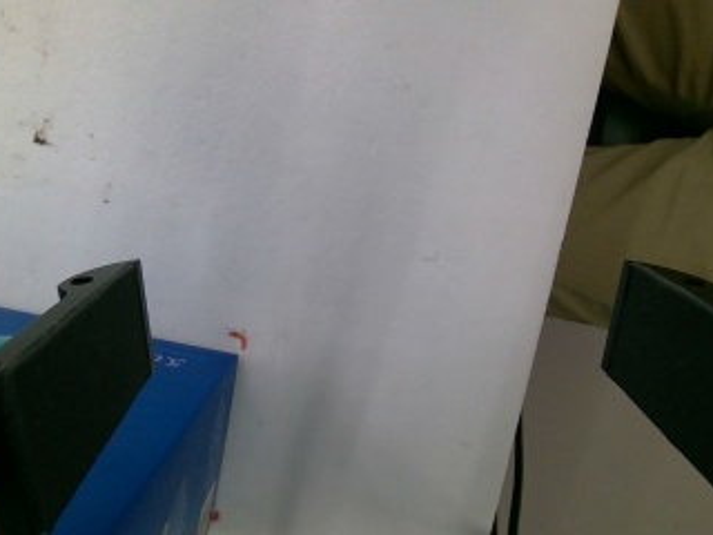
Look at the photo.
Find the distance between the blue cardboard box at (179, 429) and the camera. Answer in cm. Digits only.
16.4
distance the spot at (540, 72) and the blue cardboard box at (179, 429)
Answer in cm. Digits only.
21.8
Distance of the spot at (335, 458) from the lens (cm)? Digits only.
24.6
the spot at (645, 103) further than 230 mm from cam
Yes
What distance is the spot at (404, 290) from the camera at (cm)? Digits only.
23.8
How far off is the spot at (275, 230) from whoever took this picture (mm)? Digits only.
234
